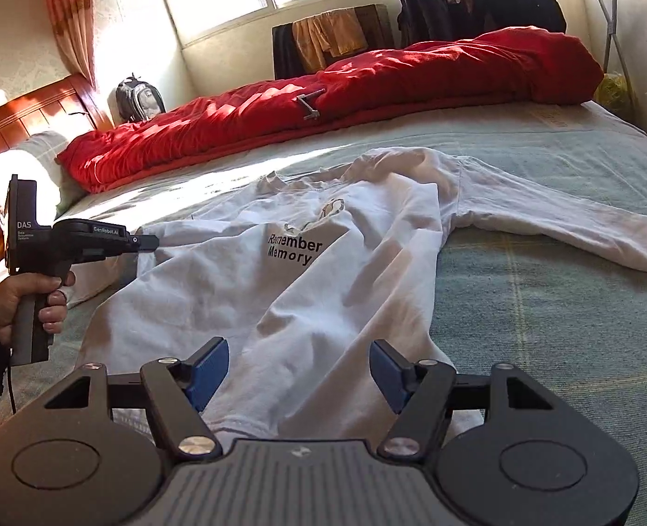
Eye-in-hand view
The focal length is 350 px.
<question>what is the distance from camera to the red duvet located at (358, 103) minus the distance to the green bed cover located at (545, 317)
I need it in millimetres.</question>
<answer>527 mm</answer>
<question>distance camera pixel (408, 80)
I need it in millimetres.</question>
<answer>685 mm</answer>
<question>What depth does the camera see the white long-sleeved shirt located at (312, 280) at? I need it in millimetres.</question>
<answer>256 mm</answer>
